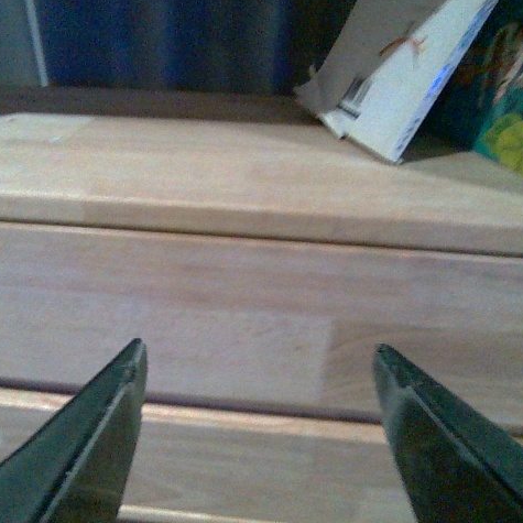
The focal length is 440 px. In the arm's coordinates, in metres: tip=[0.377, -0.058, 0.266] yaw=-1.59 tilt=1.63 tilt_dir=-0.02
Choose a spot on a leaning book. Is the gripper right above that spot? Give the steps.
Leaning book: at (399, 77)
Going straight down, the gripper lands at: (249, 443)
Offset right in the picture ≈ 0.111 m
Offset up in the picture ≈ 0.244 m
Picture right, in the arm's axes = (cos(yaw), sin(yaw)) = (cos(-1.59), sin(-1.59)) = (-0.019, -1.000)
Picture up, in the arm's axes = (-sin(yaw), cos(yaw)) = (1.000, -0.019)
Move = offset right × picture right + offset up × picture up = 0.111 × (-0.019, -1.000) + 0.244 × (1.000, -0.019) = (0.242, -0.116) m
Target = tip + move = (0.377, -0.058) + (0.242, -0.116) = (0.619, -0.174) m
Length of the move = √(0.242² + (-0.116)²) = 0.268 m
Lined up (within 0.02 m)? 0.268 ≥ 0.02, so no
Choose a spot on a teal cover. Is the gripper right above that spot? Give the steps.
Teal cover: at (518, 94)
Going straight down, the gripper lands at: (249, 443)
Offset right in the picture ≈ 0.182 m
Offset up in the picture ≈ 0.220 m
Picture right, in the arm's axes = (cos(yaw), sin(yaw)) = (cos(-1.59), sin(-1.59)) = (-0.019, -1.000)
Picture up, in the arm's axes = (-sin(yaw), cos(yaw)) = (1.000, -0.019)
Move = offset right × picture right + offset up × picture up = 0.182 × (-0.019, -1.000) + 0.220 × (1.000, -0.019) = (0.217, -0.186) m
Target = tip + move = (0.377, -0.058) + (0.217, -0.186) = (0.594, -0.244) m
Length of the move = √(0.217² + (-0.186)²) = 0.286 m
Lined up (within 0.02 m)? 0.286 ≥ 0.02, so no
